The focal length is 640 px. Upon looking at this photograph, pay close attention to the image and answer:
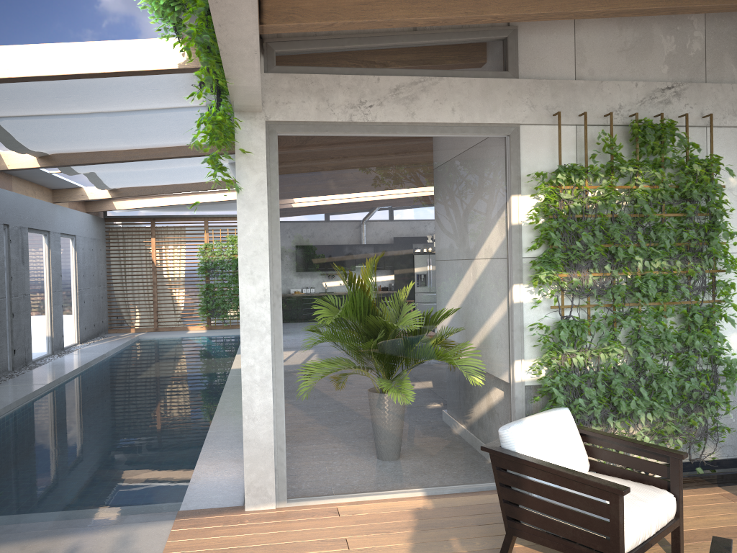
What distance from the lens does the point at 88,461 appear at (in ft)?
19.3

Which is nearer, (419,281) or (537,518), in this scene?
(537,518)

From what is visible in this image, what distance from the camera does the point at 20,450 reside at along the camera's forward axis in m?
6.28

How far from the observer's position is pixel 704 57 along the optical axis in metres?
4.87

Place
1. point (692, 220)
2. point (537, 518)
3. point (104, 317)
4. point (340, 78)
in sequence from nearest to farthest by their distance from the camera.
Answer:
point (537, 518), point (340, 78), point (692, 220), point (104, 317)

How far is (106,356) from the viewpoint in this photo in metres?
12.9

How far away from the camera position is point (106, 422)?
24.1 ft

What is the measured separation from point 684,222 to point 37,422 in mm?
7089

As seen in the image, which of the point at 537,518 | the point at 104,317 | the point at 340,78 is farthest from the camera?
the point at 104,317

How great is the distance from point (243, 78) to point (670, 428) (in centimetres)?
383

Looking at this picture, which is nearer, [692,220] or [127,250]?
[692,220]

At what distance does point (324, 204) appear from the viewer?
14.6 feet

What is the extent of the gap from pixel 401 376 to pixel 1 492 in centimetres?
337

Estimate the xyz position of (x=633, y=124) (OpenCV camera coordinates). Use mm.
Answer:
(1911, -1092, 4599)

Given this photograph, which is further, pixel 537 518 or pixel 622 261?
pixel 622 261

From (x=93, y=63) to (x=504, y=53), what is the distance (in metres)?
3.39

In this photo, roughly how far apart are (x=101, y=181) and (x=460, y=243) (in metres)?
9.64

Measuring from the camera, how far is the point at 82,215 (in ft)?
49.2

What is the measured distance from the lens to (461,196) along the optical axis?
4.61 metres

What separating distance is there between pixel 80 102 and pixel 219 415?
3653 millimetres

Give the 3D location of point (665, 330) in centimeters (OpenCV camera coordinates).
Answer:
(218, 39, 468)

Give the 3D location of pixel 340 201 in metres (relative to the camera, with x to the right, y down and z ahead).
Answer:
(-0.19, -0.53, 4.47)

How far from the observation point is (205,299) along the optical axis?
1725cm
